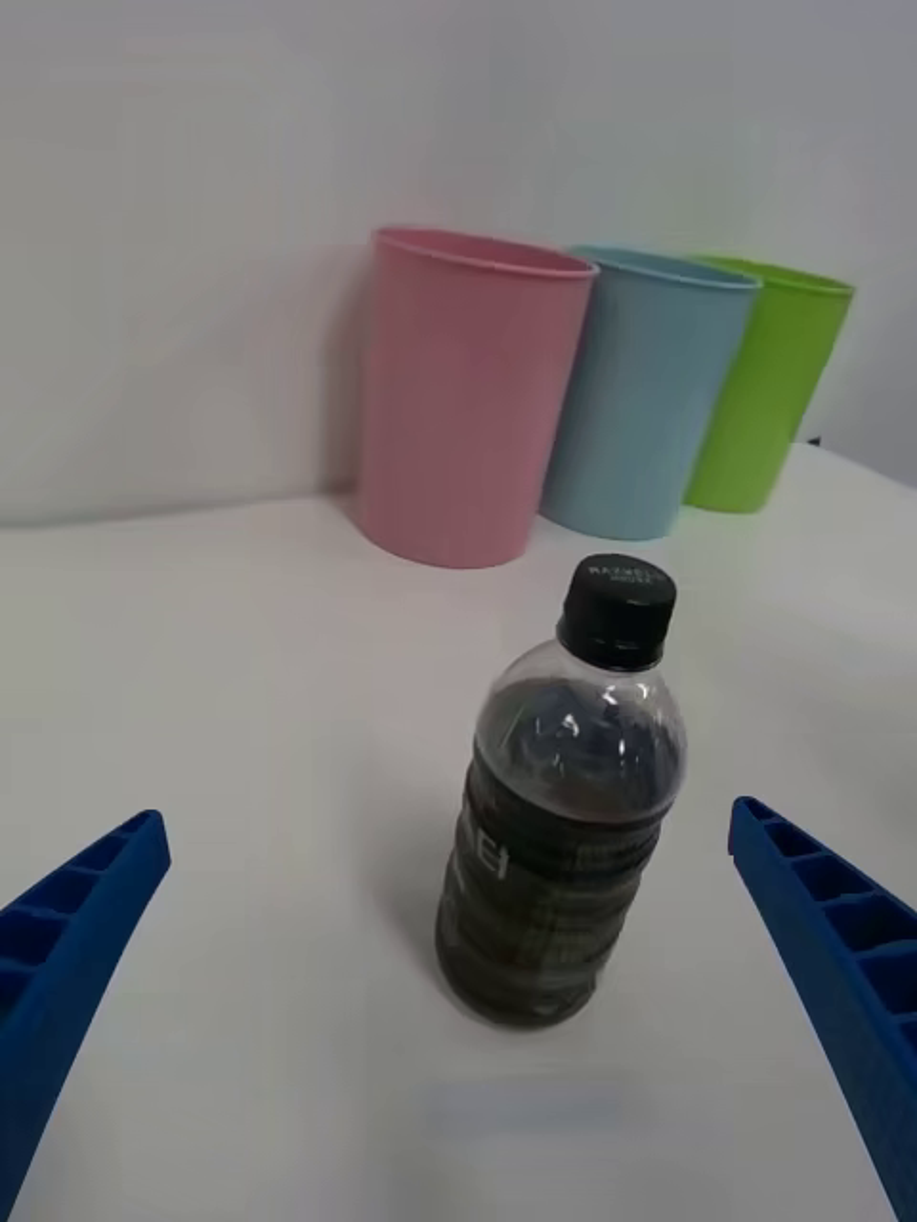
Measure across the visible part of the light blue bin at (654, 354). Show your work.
Real span: about 26.1 cm
Opposite edges: (622, 538), (669, 259)
Span in the image = sqrt((669 - 622)^2 + (538 - 259)^2) = 283 px
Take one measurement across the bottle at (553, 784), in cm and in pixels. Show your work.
Real span: about 6.2 cm
Opposite edges: (475, 753), (659, 826)
Span in the image = sqrt((659 - 475)^2 + (826 - 753)^2) = 198 px
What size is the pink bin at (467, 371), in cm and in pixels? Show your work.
Real span: about 26.5 cm
Opposite edges: (429, 561), (488, 238)
Span in the image = sqrt((488 - 429)^2 + (561 - 238)^2) = 328 px
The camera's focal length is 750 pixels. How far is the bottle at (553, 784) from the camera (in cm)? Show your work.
Depth = focal length * real span / span in the image = 750 * 6.2 / 198 = 23.5 cm
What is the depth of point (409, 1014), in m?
0.284
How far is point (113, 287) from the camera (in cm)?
50.7
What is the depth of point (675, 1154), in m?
0.256
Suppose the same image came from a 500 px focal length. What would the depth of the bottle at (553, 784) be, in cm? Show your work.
Depth = focal length * real span / span in the image = 500 * 6.2 / 198 = 15.7 cm
